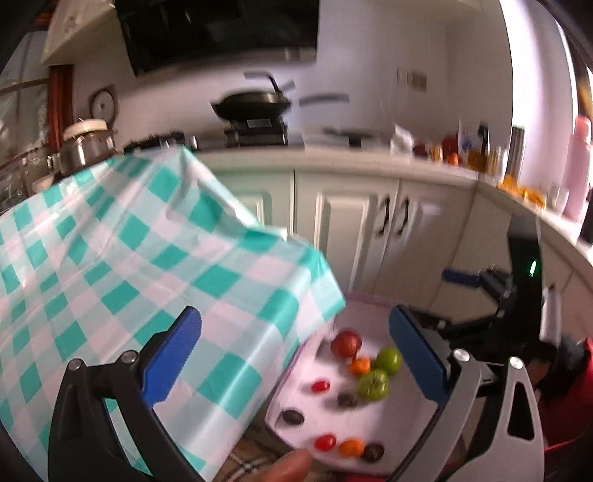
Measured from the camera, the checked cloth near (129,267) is 31 centimeters away.
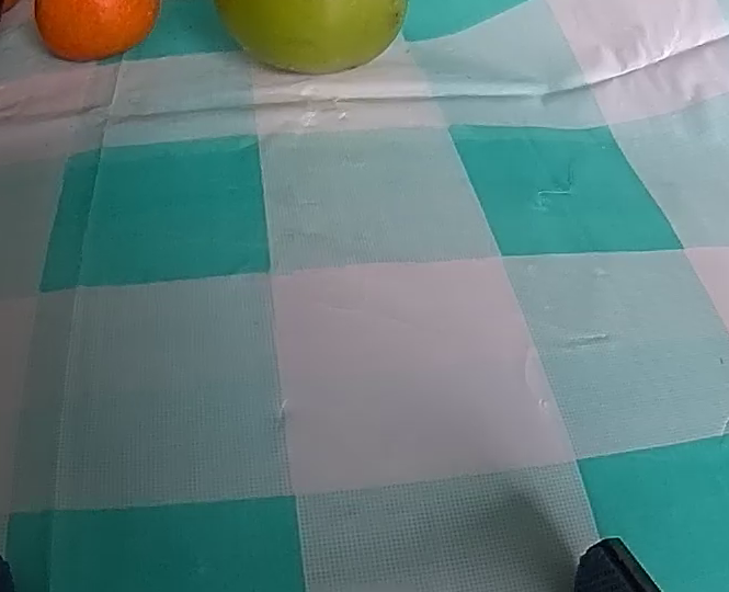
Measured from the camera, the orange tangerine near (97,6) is 21 centimeters away.
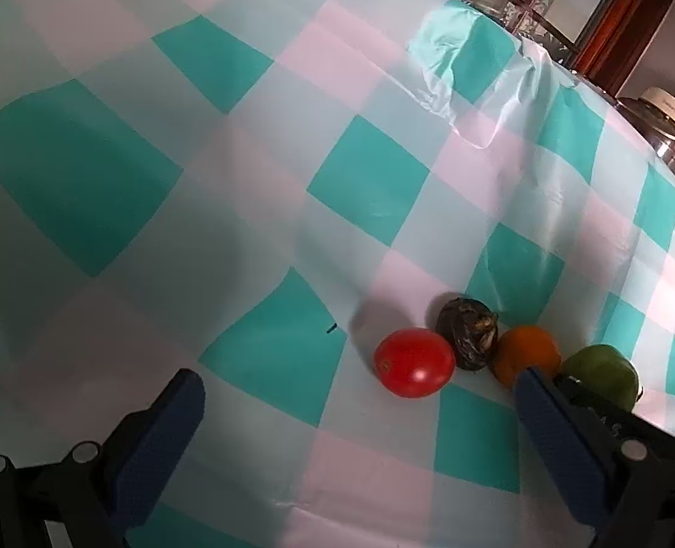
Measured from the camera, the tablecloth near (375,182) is 21 centimeters away.
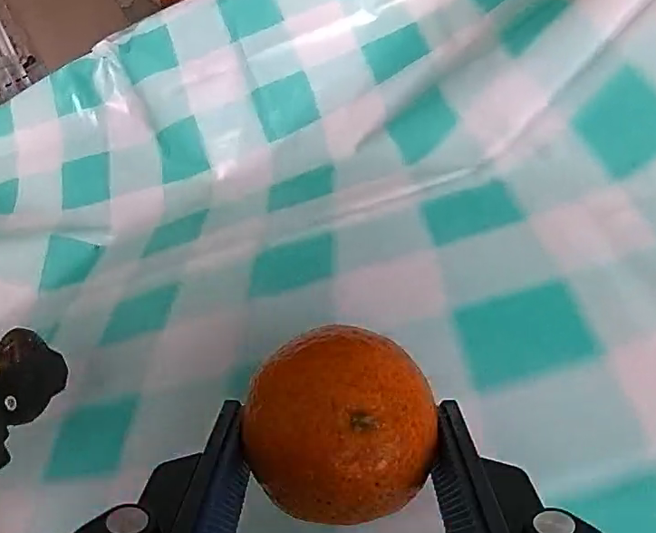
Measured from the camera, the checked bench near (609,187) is 29 centimeters away.
